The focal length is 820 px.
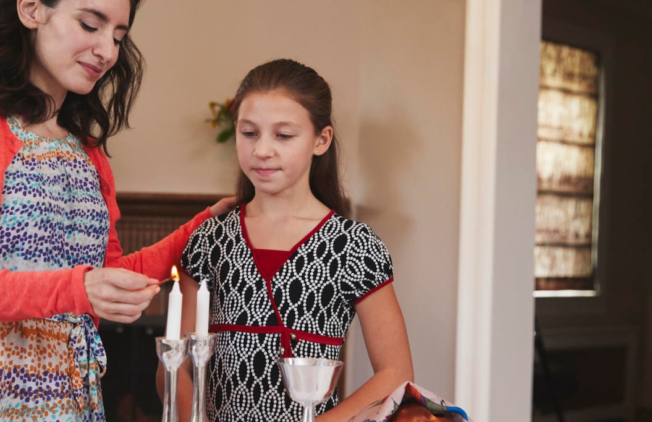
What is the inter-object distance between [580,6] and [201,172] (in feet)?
13.3

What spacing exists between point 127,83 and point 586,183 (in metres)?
5.16

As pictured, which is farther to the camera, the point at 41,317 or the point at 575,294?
the point at 575,294

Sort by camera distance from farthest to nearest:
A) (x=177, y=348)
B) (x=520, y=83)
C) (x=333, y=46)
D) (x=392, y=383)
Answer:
(x=333, y=46)
(x=520, y=83)
(x=392, y=383)
(x=177, y=348)

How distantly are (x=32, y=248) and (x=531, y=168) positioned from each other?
1639 millimetres

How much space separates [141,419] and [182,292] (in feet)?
4.40

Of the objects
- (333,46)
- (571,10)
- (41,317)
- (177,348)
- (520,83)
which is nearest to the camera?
(177,348)

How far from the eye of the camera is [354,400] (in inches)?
57.4

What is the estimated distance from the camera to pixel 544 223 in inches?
230

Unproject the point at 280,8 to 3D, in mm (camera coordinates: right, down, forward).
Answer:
(-181, -797, 3214)

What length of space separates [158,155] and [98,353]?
5.93ft

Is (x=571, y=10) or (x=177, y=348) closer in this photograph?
(x=177, y=348)

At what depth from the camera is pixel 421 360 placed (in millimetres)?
2630

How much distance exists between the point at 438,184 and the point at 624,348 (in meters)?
4.30

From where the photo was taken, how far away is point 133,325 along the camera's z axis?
2.78 metres

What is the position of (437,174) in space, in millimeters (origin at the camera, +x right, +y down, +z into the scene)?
(355, -115, 2622)

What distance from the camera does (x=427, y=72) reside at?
2665mm

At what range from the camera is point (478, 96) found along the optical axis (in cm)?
243

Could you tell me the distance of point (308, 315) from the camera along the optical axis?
1.53 m

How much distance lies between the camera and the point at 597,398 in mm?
6073

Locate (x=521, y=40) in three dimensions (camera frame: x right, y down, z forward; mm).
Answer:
(581, -507, 2460)

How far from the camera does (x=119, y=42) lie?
1393 mm

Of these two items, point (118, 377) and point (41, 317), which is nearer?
point (41, 317)
